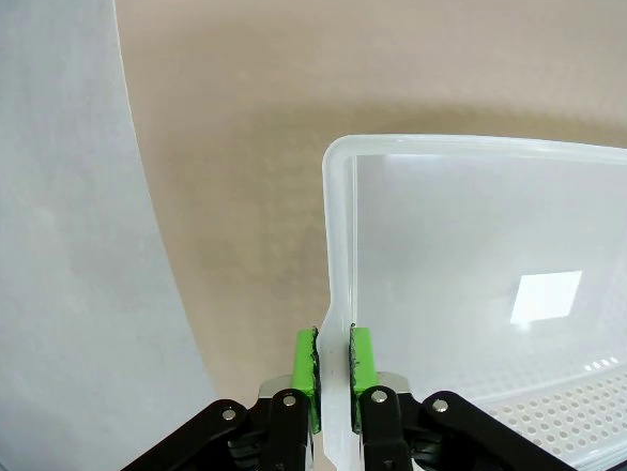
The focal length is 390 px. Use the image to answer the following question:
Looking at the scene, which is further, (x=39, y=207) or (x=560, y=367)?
(x=39, y=207)

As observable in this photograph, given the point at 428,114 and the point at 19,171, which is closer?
the point at 428,114

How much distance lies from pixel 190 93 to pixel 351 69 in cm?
7.7

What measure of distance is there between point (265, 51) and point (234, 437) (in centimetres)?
15.7

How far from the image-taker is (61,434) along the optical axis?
58.33 inches

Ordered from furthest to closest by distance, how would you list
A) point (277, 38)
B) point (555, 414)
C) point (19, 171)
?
point (19, 171) > point (555, 414) > point (277, 38)

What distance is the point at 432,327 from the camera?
219 millimetres

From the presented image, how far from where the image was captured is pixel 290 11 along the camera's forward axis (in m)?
0.159

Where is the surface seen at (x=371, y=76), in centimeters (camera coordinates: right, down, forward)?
(2.8, -7.6, 17.4)

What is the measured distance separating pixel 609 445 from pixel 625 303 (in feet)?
0.355

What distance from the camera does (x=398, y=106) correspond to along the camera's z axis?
180mm

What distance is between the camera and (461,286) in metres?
0.210

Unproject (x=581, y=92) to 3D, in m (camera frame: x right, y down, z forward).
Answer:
(0.161, -0.087, 0.183)

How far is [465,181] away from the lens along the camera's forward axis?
0.184 meters

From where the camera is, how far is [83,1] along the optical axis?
841 millimetres

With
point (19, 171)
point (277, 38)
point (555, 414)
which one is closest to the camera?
point (277, 38)

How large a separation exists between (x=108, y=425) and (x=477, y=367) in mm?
1788

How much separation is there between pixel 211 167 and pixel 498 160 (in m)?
0.144

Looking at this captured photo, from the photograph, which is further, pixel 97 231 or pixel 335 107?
pixel 97 231

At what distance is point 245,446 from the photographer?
0.315 feet

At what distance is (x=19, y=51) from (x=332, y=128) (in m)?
1.264

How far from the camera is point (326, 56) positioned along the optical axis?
0.168 m

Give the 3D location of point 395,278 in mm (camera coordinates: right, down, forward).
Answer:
(44, 23, 204)
